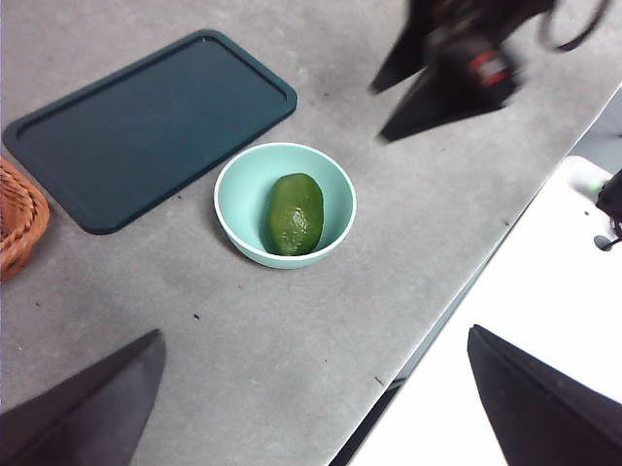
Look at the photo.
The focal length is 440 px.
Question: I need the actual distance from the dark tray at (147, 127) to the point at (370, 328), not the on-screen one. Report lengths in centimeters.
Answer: Roughly 30.4 cm

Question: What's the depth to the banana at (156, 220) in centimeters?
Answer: No banana in view

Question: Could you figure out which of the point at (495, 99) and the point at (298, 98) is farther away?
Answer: The point at (298, 98)

